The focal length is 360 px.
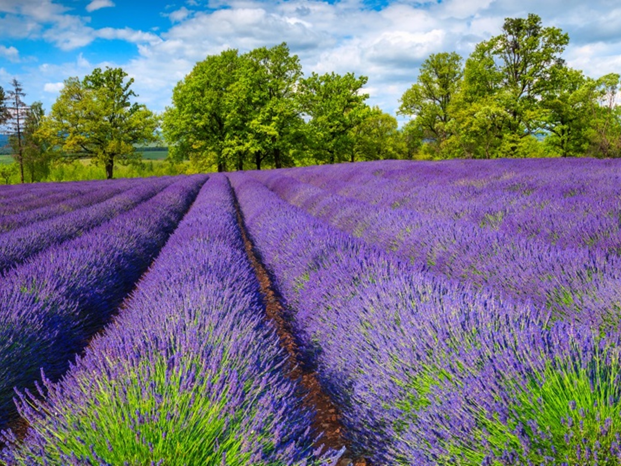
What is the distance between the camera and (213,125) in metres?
28.1

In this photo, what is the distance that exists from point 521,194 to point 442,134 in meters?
32.7

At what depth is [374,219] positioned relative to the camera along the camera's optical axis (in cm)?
465

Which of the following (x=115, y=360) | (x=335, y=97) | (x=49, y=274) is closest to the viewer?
(x=115, y=360)

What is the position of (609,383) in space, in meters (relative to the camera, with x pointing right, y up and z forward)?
(0.88, -0.45, 1.08)

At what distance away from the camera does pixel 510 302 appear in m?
1.74

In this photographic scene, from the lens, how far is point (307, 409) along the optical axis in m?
1.76

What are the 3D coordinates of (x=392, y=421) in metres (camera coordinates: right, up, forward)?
(0.31, -0.70, 1.35)

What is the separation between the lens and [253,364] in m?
1.49

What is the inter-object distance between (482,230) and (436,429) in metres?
2.69

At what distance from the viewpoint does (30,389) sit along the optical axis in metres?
2.18

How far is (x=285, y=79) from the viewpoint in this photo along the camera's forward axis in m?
31.0

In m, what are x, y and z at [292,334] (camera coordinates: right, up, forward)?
(-0.15, -0.82, 2.91)

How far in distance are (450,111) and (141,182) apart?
885 inches

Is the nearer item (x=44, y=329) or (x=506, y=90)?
(x=44, y=329)

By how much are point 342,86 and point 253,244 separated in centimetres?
2698

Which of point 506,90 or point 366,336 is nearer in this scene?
point 366,336

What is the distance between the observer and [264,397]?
1.20 meters

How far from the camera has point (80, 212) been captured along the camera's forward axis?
6.85m

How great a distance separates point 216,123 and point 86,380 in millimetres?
29146

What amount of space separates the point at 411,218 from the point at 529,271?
1.88m

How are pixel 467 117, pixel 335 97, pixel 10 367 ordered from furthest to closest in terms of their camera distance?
pixel 335 97 > pixel 467 117 > pixel 10 367
